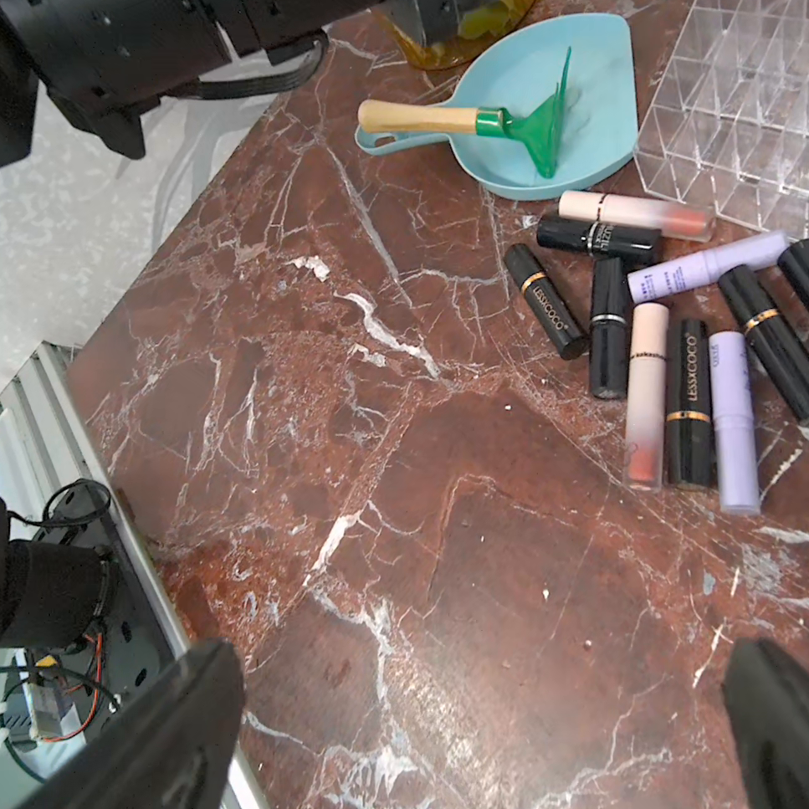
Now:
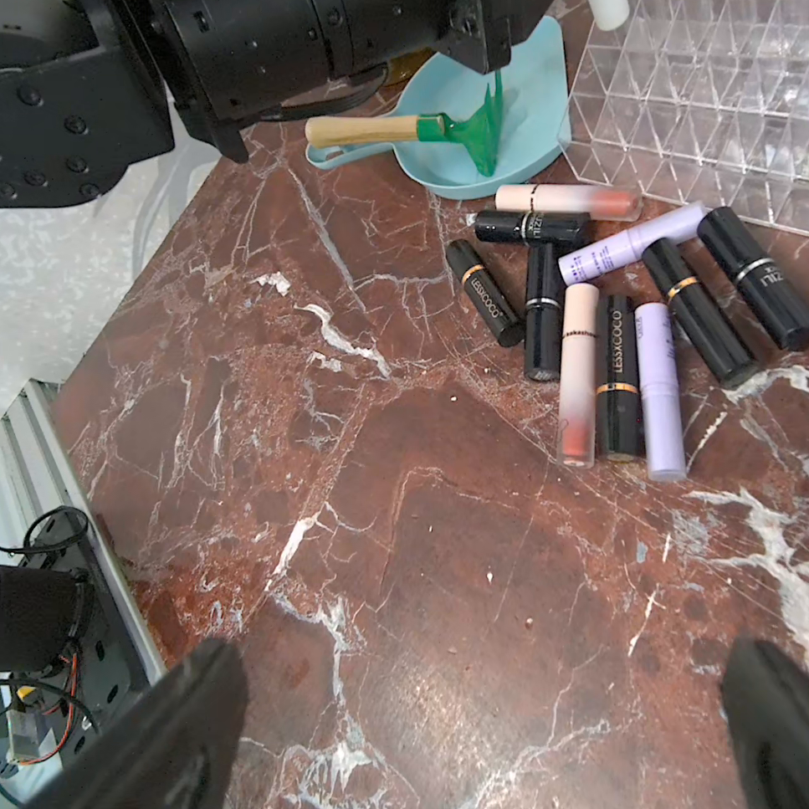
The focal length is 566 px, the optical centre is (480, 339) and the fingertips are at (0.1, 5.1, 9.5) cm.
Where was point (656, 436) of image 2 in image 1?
[730, 469]
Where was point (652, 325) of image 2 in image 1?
[729, 354]
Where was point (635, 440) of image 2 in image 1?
[707, 471]
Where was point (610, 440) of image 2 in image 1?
[682, 469]
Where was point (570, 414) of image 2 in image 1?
[638, 438]
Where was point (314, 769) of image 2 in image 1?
[356, 771]
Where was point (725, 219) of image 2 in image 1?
out of view
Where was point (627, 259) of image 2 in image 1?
[701, 282]
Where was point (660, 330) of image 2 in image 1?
[737, 360]
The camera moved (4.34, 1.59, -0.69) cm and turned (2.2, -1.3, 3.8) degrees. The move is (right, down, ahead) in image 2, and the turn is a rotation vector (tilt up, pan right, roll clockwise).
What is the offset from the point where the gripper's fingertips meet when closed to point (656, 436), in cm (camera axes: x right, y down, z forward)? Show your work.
Same point in image 1: (730, 469)
Lens distortion: small
Corrected for the turn = (730, 469) rotated by (-2.2, 1.3, -3.8) degrees = (757, 476)
Shift in x = 757 − 656 = 101 px
Pixels from centre = 757 − 480 = 277 px
Depth = (focal length × move right − pixels from centre × move ahead) ÷ shift = (566 × 4.34 − 277 × (-0.69)) ÷ 101 = (2456.44 − (-191.13)) ÷ 101 = 2647.57 ÷ 101 = 26.2 cm
Right of the camera ≈ 8.2 cm
Down from the camera ≈ 4.2 cm
From the fingertips = (right, down, depth) − fingertips = (8.2, 4.2, 26.2) − (0.1, 5.1, 9.5) = (8.1, -0.9, 16.7) cm
Would the fingertips close on that exact spot? no
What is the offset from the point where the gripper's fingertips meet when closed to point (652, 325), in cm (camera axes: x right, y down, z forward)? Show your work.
Same point in image 1: (729, 354)
Lens distortion: small
Corrected for the turn = (729, 354) rotated by (-2.2, 1.3, -3.8) degrees = (746, 359)
Shift in x = 746 − 652 = 94 px
Pixels from centre = 746 − 480 = 266 px
Depth = (focal length × move right − pixels from centre × move ahead) ÷ shift = (566 × 4.34 − 266 × (-0.69)) ÷ 94 = (2456.44 − (-183.54)) ÷ 94 = 2639.98 ÷ 94 = 28.1 cm
Right of the camera = (x − centre x) × depth ÷ focal length = (652 − 480) × 28.1 ÷ 566 = 8.5 cm
Down from the camera = (y − centre y) × depth ÷ focal length = (325 − 339) × 28.1 ÷ 566 = -0.7 cm
From the fingertips = (right, down, depth) − fingertips = (8.5, -0.7, 28.1) − (0.1, 5.1, 9.5) = (8.4, -5.8, 18.6) cm
Would the fingertips close on that exact spot? no
